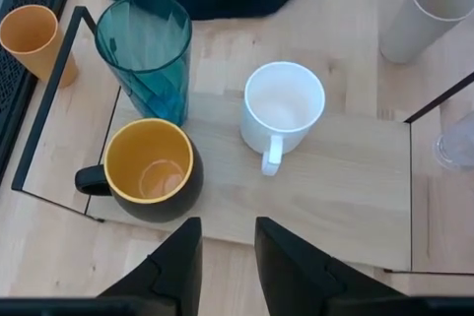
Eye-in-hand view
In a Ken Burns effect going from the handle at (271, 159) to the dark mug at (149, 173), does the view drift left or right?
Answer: Left
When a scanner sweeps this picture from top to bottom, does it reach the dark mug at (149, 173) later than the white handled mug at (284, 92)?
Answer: Yes
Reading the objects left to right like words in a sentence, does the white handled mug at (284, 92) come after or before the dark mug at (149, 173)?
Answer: After
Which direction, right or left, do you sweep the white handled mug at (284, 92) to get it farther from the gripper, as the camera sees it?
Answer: Right
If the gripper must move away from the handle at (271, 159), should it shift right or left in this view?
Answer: Left
